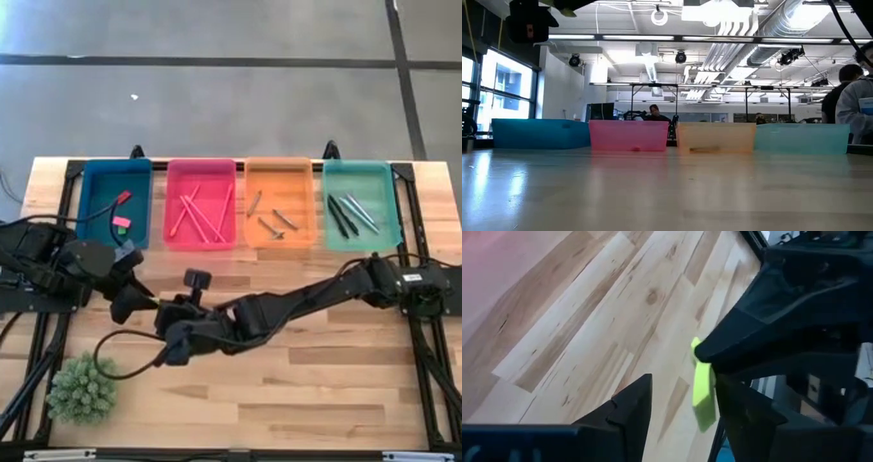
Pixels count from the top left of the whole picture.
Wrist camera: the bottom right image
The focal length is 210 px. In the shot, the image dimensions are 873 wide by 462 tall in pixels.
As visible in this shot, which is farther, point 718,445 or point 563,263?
point 718,445

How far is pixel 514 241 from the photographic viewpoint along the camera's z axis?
0.249 meters

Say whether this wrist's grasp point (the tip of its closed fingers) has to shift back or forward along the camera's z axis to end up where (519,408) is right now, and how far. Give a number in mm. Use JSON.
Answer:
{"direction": "forward", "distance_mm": 116}

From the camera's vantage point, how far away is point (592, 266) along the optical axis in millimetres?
305

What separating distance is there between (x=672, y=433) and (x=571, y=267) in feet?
0.974

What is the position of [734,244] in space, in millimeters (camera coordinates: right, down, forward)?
(180, -287, 569)

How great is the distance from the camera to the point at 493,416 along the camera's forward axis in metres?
0.212

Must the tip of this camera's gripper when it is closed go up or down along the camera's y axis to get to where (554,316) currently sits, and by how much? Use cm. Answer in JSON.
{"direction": "up", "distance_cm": 5.9}

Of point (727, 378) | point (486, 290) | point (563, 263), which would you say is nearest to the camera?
point (727, 378)

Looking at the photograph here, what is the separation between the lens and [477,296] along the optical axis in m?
0.219

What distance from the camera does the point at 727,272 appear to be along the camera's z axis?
1.716ft

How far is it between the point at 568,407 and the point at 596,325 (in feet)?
0.376

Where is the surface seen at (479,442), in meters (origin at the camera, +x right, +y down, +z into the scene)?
(-0.032, 0.016, 0.035)

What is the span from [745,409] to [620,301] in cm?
28.6

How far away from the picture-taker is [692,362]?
39.7 centimetres

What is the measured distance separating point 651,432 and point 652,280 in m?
0.255

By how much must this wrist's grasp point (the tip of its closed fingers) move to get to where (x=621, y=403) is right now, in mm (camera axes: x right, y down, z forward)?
(-26, 0, -39)

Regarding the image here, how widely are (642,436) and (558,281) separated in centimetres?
26.4

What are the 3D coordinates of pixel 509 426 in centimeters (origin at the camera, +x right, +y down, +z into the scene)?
(-2.7, 1.3, 3.4)

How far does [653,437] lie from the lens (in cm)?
32.3

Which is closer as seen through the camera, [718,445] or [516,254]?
[516,254]

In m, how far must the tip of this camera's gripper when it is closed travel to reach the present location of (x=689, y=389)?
0.281

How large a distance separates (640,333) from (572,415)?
0.154 metres

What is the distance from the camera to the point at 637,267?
353 mm

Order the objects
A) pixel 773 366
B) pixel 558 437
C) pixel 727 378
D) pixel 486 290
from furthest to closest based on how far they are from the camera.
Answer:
pixel 486 290 > pixel 773 366 > pixel 727 378 > pixel 558 437

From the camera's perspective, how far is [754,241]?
61.3 centimetres

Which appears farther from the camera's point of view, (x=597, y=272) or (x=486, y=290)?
(x=597, y=272)
